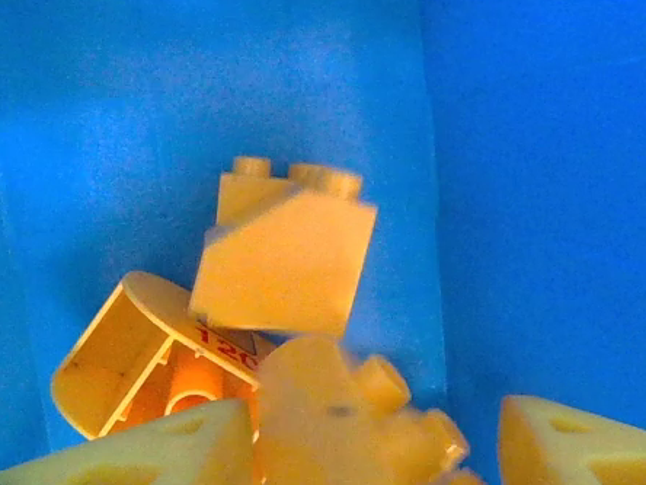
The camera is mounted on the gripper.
> If fog creeps into the image from the top edge, which of the blurred yellow brick at (358, 447) or the sloped yellow brick at (282, 258) is swallowed first?
the sloped yellow brick
> If a level laser beam moves downward across the image from its top, which of the blurred yellow brick at (358, 447) or the sloped yellow brick at (282, 258) does it cross first?
the sloped yellow brick
